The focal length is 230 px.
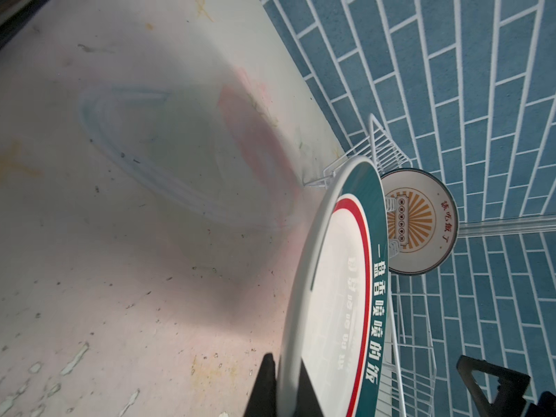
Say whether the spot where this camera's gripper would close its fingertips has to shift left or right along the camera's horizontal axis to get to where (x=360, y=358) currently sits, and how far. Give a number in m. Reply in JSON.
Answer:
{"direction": "right", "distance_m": 0.071}

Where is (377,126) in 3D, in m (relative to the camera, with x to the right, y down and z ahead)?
(0.204, -0.154, 0.490)

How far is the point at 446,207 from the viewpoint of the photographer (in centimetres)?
40.3

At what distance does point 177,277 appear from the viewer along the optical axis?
187 millimetres

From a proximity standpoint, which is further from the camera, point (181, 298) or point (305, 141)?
point (305, 141)

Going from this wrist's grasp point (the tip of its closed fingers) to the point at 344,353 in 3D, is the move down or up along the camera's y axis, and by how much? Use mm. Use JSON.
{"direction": "down", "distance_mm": 51}

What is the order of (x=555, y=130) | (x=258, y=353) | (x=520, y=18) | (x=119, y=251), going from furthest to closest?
(x=555, y=130)
(x=520, y=18)
(x=258, y=353)
(x=119, y=251)

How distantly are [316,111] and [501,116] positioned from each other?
333 millimetres

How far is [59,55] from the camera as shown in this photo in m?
0.153

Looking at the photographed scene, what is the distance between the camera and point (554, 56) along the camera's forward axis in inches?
13.67

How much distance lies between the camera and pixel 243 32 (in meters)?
0.302

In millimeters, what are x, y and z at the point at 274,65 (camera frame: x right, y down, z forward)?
(-5, -188, 349)

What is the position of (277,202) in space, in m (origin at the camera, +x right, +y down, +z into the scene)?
(-0.001, -0.005, 0.309)

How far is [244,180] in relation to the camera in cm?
26.5

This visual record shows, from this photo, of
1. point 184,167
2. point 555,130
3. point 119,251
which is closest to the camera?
point 119,251

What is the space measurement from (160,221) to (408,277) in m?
0.821

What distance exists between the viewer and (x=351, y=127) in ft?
1.702

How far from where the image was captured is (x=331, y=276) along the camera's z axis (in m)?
0.178

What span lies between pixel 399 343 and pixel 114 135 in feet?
2.768

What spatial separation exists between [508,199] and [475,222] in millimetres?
129

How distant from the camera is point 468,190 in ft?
1.983

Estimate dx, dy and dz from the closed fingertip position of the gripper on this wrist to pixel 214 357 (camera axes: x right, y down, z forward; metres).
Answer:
(-0.057, 0.067, 0.112)

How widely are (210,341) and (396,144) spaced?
1.698 ft

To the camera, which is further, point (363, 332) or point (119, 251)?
point (363, 332)

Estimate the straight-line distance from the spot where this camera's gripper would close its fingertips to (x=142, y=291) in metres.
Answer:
0.124

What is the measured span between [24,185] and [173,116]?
11.0 cm

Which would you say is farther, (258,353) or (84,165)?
(258,353)
